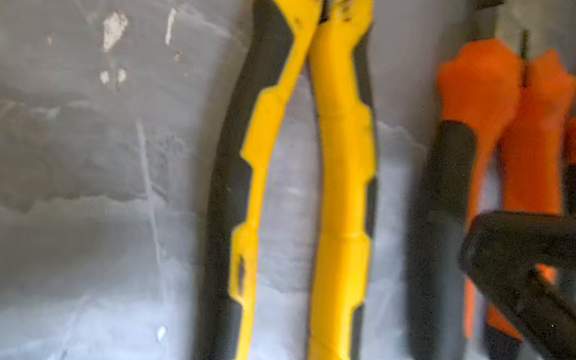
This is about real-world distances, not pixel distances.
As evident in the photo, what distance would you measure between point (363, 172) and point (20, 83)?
100 millimetres

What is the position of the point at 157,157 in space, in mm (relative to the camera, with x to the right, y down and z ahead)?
(-38, -6, 123)

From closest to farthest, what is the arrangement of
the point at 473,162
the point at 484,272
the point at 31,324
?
the point at 31,324, the point at 484,272, the point at 473,162

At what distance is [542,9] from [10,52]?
0.555 feet

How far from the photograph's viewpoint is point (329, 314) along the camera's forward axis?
0.14 m

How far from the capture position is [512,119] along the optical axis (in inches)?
6.67

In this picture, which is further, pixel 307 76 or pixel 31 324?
pixel 307 76

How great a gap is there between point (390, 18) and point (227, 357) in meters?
0.11

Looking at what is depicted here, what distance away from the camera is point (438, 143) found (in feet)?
0.53

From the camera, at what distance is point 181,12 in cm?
12.3

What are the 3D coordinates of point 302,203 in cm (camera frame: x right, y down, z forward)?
(0.3, 0.6, 14.8)

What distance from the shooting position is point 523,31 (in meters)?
0.16

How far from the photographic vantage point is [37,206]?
10.8 centimetres

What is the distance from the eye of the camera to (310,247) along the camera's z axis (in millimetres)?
151

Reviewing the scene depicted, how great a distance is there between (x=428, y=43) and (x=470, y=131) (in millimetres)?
32

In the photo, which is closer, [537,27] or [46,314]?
[46,314]

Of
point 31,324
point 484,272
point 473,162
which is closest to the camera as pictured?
point 31,324

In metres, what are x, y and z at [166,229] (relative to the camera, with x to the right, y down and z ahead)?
(-0.037, 0.013, 0.126)

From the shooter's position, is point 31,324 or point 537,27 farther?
point 537,27

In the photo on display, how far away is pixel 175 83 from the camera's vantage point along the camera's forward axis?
124 mm

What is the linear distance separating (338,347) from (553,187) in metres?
0.09

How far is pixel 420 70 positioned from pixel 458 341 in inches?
3.34

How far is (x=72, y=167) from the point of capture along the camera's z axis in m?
0.11
